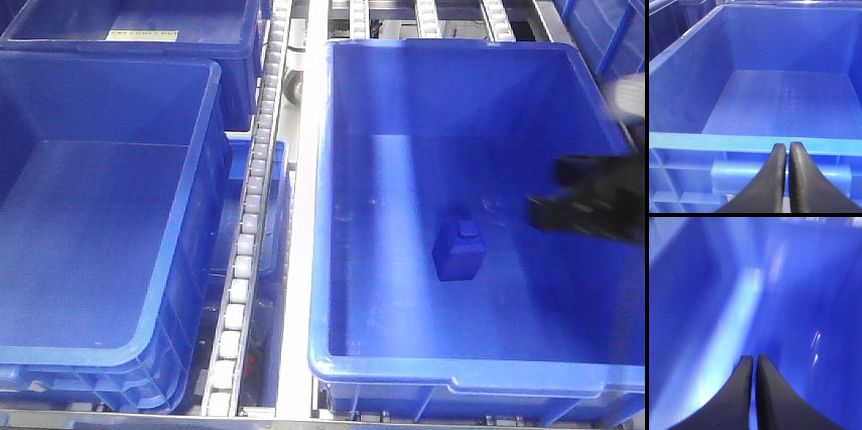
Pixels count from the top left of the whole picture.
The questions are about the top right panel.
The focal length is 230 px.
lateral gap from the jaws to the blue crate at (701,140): Left: 7 cm.
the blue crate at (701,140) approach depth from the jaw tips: 5 cm.
